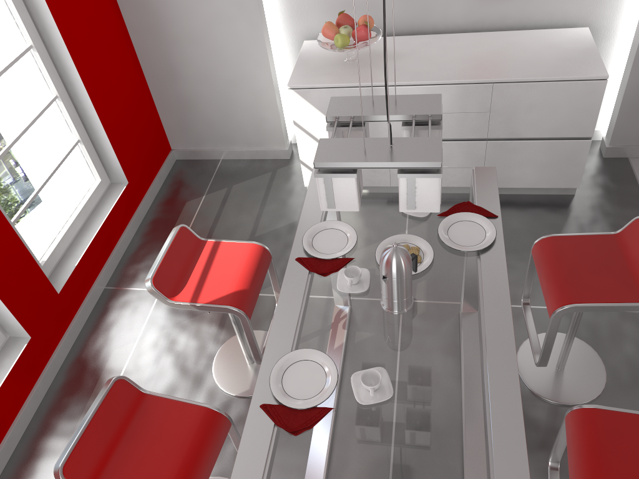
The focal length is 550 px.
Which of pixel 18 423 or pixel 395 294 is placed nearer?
pixel 395 294

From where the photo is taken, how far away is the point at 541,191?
12.0ft

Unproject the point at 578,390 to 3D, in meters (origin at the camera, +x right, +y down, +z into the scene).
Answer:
(1.24, 0.72, 2.65)

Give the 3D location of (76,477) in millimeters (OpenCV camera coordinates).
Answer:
(-796, 779, 1812)

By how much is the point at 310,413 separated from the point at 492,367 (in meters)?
0.57

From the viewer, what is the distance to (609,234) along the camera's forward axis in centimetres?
236

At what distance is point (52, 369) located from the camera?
3.07 meters

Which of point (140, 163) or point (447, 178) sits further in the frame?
point (140, 163)

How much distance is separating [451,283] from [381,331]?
0.32m

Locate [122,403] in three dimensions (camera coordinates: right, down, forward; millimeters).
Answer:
(-712, 594, 2001)

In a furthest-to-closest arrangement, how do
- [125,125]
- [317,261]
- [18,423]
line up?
[125,125] → [18,423] → [317,261]

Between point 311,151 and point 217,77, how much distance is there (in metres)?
0.92

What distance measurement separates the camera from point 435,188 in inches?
51.8

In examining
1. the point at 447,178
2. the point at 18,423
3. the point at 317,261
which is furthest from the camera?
the point at 18,423

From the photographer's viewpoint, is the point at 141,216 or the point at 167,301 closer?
the point at 167,301

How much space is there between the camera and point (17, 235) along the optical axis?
281 cm

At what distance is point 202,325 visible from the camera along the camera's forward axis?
127 inches

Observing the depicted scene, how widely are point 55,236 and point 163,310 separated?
0.77 metres

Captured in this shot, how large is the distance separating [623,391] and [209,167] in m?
3.16

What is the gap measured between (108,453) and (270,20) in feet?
9.66

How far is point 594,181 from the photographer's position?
12.2ft

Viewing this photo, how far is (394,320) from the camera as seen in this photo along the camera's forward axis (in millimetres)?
1855

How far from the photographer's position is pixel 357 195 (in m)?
1.37
